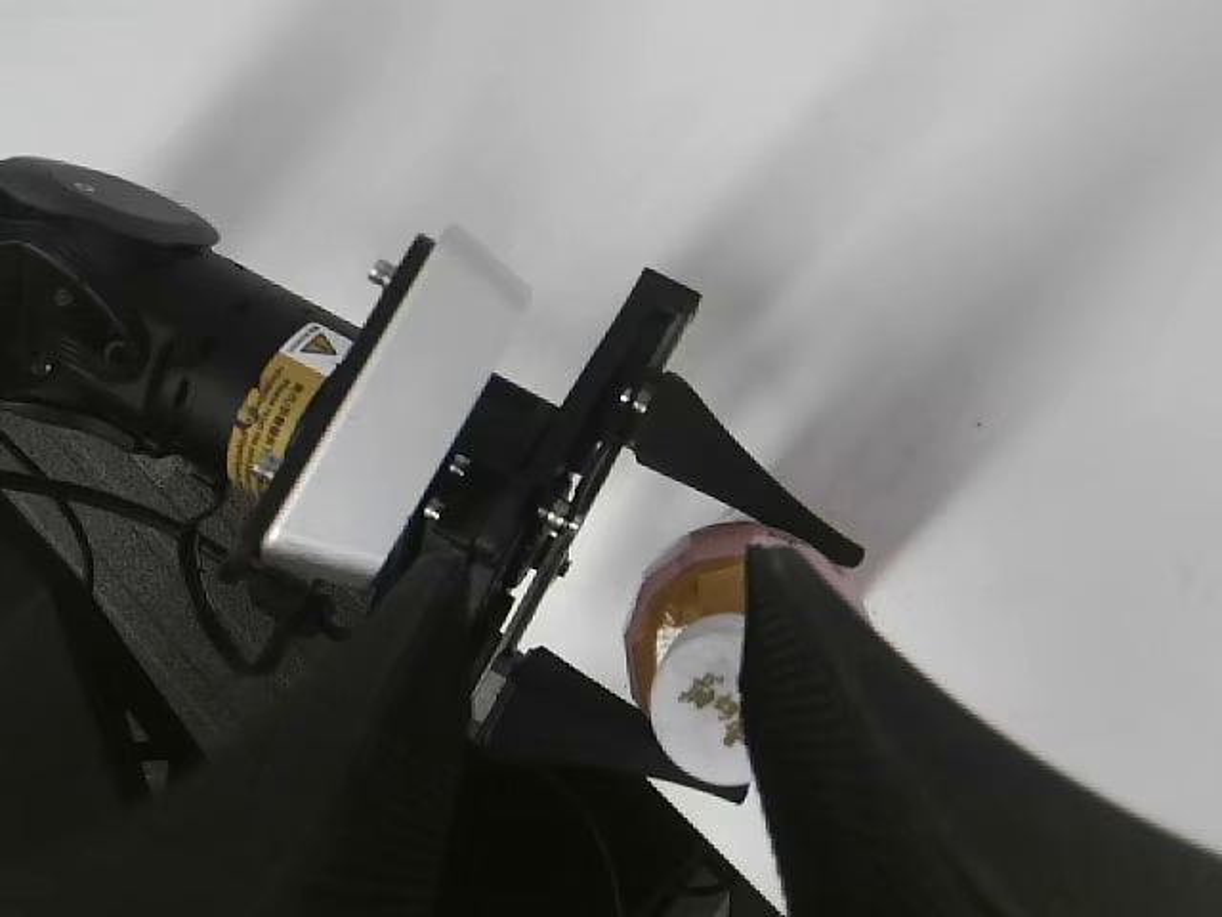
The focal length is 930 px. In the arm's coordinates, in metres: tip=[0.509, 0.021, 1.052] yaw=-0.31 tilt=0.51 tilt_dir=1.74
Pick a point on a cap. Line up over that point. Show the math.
Cap: pixel (705, 702)
Spot straight below the gripper: (713, 536)
Gap right in the picture ≈ 0.005 m
Gap up in the picture ≈ -0.026 m
Picture right, in the arm's axes = (cos(yaw), sin(yaw)) = (cos(-0.31), sin(-0.31)) = (0.952, -0.305)
Picture up, in the arm's axes = (-sin(yaw), cos(yaw)) = (0.305, 0.952)
Move = gap right × picture right + gap up × picture up = 0.005 × (0.952, -0.305) + (-0.026) × (0.305, 0.952) = (-0.003, -0.026) m
Goal = tip + move = (0.509, 0.021) + (-0.003, -0.026) = (0.506, -0.005) m
Length of the move = √((-0.003)² + (-0.026)²) = 0.026 m
Lined up to begin with (within 0.02 m)? 0.026 ≥ 0.02, so no
